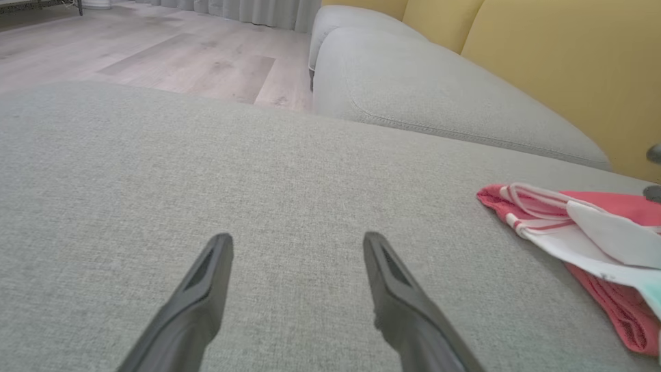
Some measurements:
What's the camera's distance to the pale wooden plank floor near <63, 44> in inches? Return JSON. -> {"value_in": 66.8}
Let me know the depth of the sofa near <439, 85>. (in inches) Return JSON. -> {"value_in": 30.7}
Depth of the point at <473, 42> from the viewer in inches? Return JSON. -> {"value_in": 60.4}
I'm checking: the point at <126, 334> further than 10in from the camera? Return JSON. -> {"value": false}
